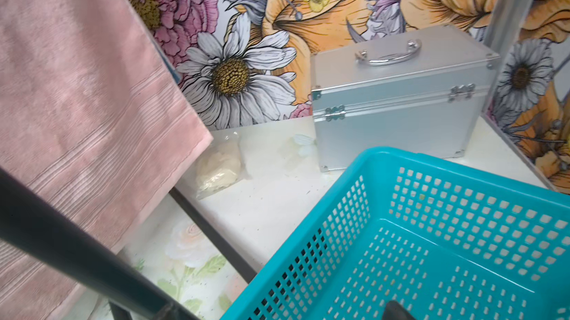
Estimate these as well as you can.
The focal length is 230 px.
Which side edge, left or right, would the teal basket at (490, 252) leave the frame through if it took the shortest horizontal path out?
right
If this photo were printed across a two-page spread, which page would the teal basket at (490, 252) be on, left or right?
right
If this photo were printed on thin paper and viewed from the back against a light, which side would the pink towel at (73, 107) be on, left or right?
right
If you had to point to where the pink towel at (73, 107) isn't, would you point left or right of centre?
right
